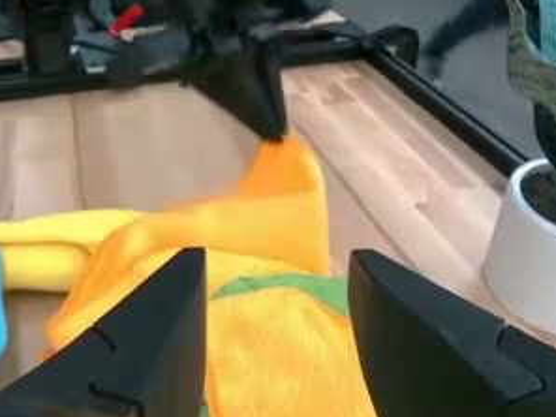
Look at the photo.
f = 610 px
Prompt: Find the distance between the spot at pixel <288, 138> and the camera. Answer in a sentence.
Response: The camera is 42.9cm from the spot at pixel <288, 138>.

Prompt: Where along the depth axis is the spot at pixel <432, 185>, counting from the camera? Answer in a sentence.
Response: Its depth is about 52.5cm.

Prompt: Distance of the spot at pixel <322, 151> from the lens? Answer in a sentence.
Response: It's 56.2cm away.

